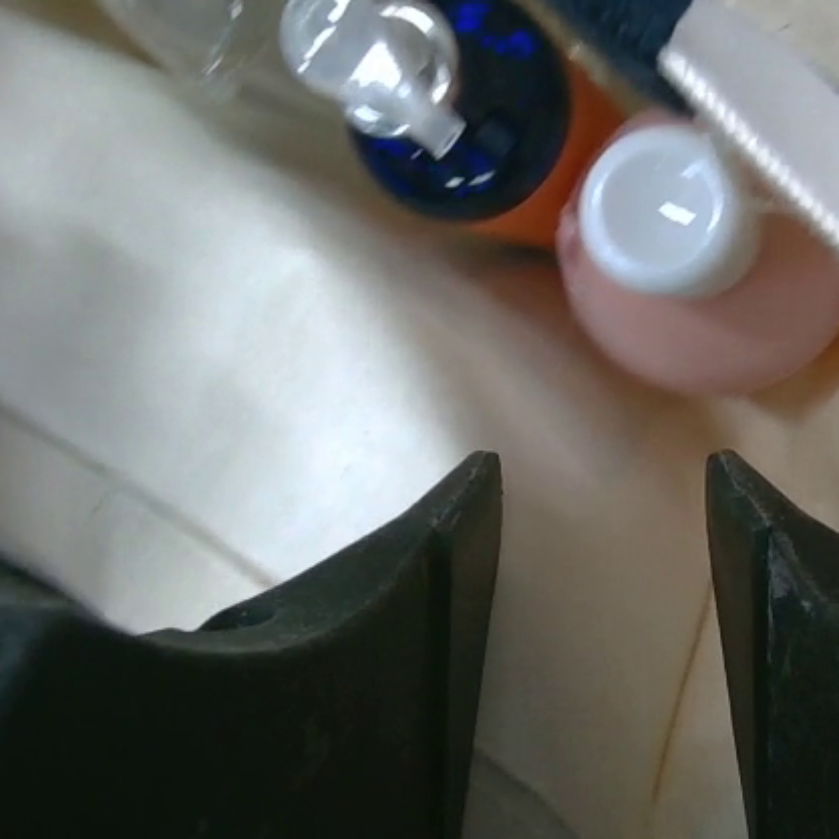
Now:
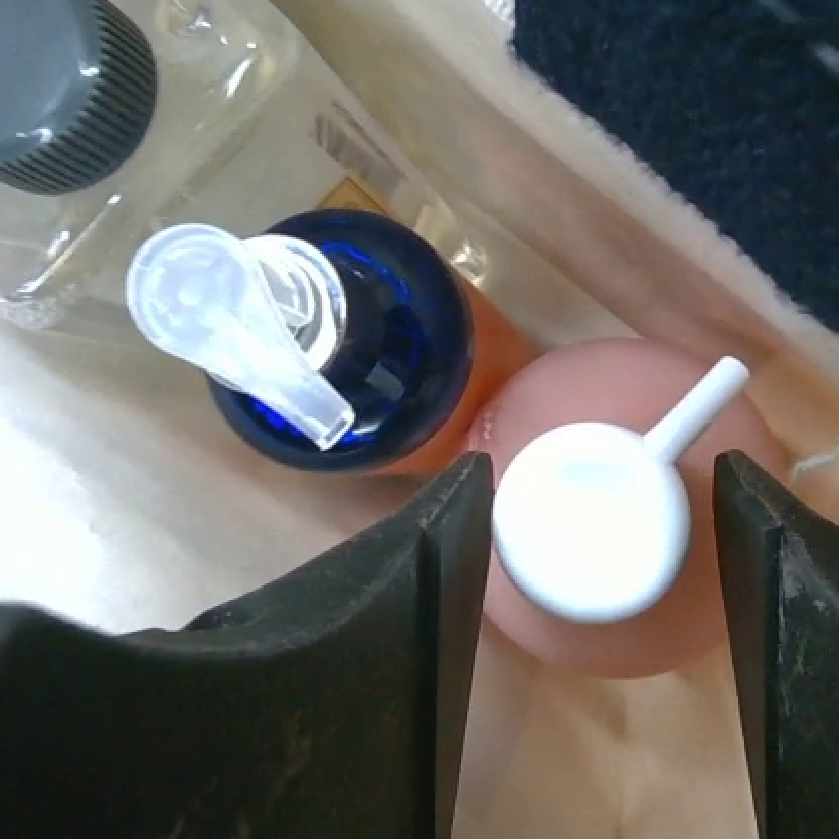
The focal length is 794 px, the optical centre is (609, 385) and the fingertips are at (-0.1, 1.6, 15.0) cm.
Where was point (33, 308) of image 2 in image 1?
[213, 86]
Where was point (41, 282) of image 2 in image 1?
[217, 64]
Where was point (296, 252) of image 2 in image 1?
[415, 12]
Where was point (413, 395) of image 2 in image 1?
[516, 151]
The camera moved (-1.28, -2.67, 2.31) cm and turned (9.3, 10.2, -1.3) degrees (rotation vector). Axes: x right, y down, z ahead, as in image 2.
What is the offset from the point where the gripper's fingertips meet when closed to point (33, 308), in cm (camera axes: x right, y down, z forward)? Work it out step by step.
Same point in image 1: (213, 86)
Lens distortion: small
Corrected for the turn = (213, 86) rotated by (-9.3, -10.2, 1.3) degrees = (50, 191)
Shift in y = 191 − 308 = -117 px
Pixels from centre = 191 − 385 = -194 px
Depth = (focal length × move down − pixels from centre × move ahead) ÷ shift = (794 × (-2.67) − (-194) × 2.31) ÷ (-117) = (-2119.98 − (-448.14)) ÷ (-117) = -1671.84 ÷ (-117) = 14.3 cm
Right of the camera ≈ -10.6 cm
Down from the camera ≈ -1.4 cm
From the fingertips = (right, down, depth) − fingertips = (-10.6, -1.4, 14.3) − (-0.1, 1.6, 15.0) = (-10.5, -3.0, -0.7) cm
Between the fingers? no
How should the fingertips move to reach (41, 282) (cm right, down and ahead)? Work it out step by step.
Same point in image 1: (217, 64)
Lens distortion: small
Corrected for the turn = (217, 64) rotated by (-9.3, -10.2, 1.3) degrees = (57, 169)
Shift in y = 169 − 282 = -113 px
Pixels from centre = 169 − 385 = -216 px
Depth = (focal length × move down − pixels from centre × move ahead) ÷ shift = (794 × (-2.67) − (-216) × 2.31) ÷ (-113) = (-2119.98 − (-498.96)) ÷ (-113) = -1621.02 ÷ (-113) = 14.3 cm
Right of the camera ≈ -10.4 cm
Down from the camera ≈ -1.9 cm
From the fingertips = (right, down, depth) − fingertips = (-10.4, -1.9, 14.3) − (-0.1, 1.6, 15.0) = (-10.3, -3.5, -0.7) cm
Between the fingers? no
